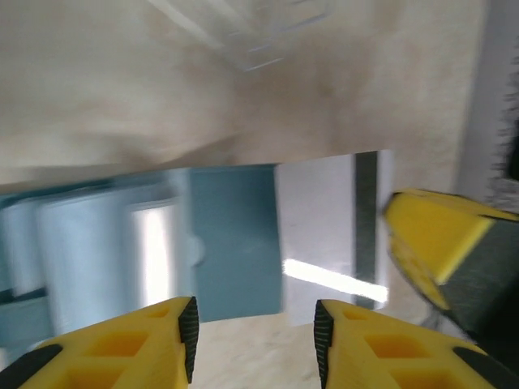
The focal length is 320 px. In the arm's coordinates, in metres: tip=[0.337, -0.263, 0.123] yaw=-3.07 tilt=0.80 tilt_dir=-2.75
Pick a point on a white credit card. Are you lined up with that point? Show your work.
White credit card: at (323, 231)
Going straight down, the gripper lands at: (126, 235)
Gap right in the picture ≈ 0.064 m
Gap up in the picture ≈ 0.005 m
Picture right, in the arm's axes = (cos(yaw), sin(yaw)) = (cos(-3.07), sin(-3.07)) = (-0.997, -0.072)
Picture up, in the arm's axes = (-sin(yaw), cos(yaw)) = (0.072, -0.997)
Move = gap right * picture right + gap up * picture up = 0.064 * (-0.997, -0.072) + 0.005 * (0.072, -0.997) = (-0.063, -0.010) m
Goal = tip + move = (0.337, -0.263) + (-0.063, -0.010) = (0.274, -0.273) m
Distance to move = sqrt((-0.063)^2 + (-0.010)^2) = 0.064 m
Lined up (within 0.02 m)? 0.064 >= 0.02, so no
